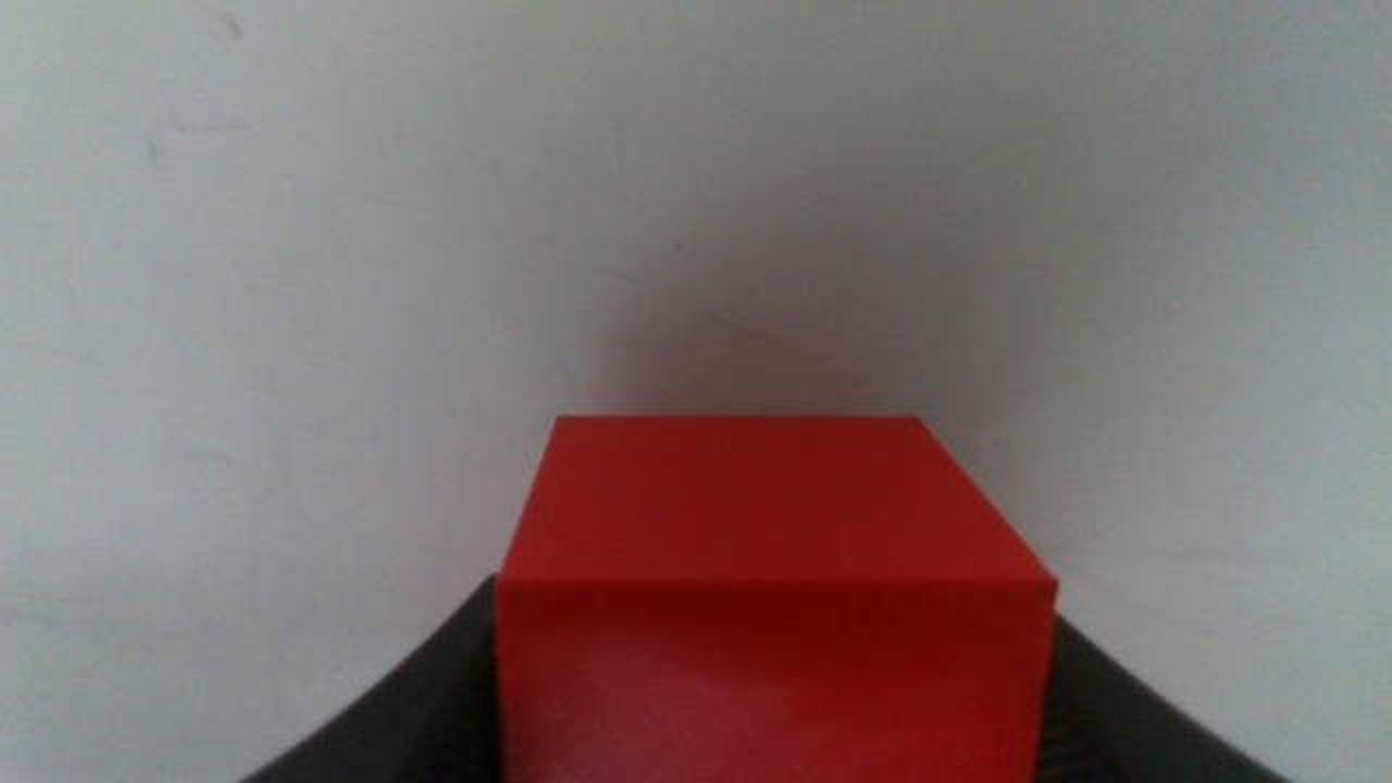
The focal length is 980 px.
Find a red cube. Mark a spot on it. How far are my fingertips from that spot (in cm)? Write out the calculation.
Where the fingertips would meet: at (742, 662), depth: about 11.9 cm
Red cube: at (775, 594), depth: about 8.5 cm
Ahead = object depth - fingertip depth = 8.5 - 11.9 = -3.4 cm
Right of the fingertips: about 0.1 cm
Down from the fingertips: about -1.5 cm
Total distance = sqrt(ahead^2 + right^2 + down^2) = sqrt((-3.4)^2 + 0.1^2 + (-1.5)^2) = 3.7 cm
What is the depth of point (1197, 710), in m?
0.152
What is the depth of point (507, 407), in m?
0.136
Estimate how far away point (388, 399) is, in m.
0.135
